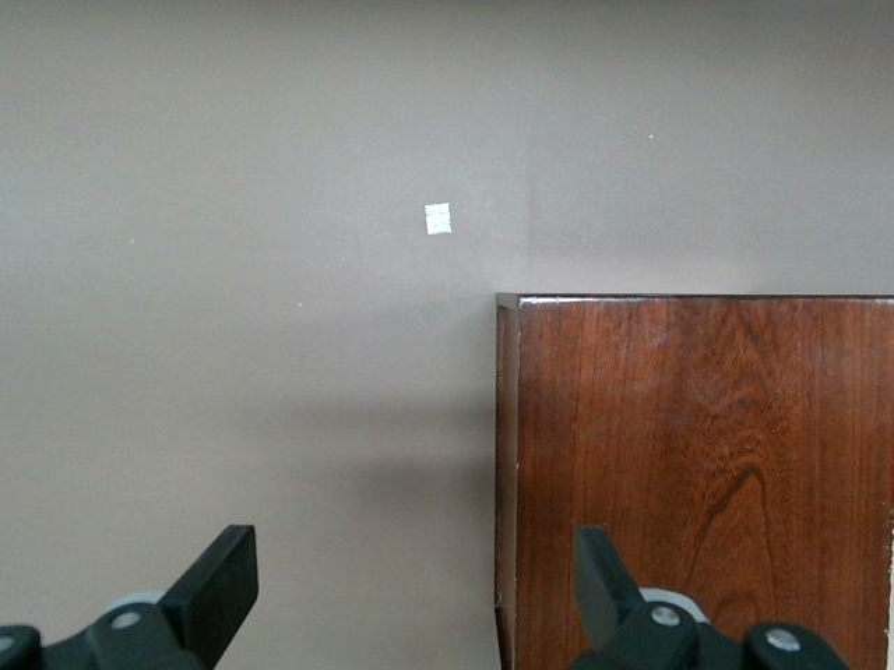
**Under 40 centimetres from my fingertips to the box at [699, 475]? Answer yes or no.**
Yes.

